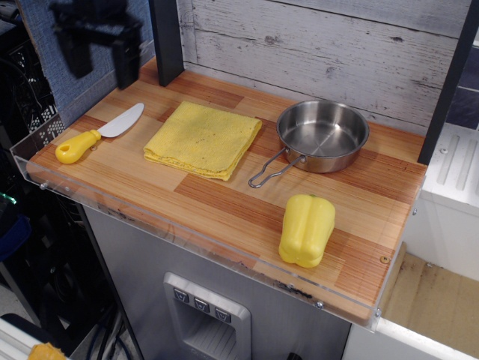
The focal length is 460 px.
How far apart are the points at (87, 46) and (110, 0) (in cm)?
6.6
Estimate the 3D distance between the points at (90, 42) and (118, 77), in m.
0.043
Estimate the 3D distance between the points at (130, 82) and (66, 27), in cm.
7.7
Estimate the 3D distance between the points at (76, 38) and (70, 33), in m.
0.007
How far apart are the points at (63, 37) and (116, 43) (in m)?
0.063
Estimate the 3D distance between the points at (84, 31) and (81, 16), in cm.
2.2
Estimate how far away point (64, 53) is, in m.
0.445
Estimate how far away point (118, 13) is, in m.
0.420
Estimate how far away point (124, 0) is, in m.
0.432
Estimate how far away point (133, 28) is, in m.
0.401
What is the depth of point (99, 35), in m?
0.426
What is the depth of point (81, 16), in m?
0.411
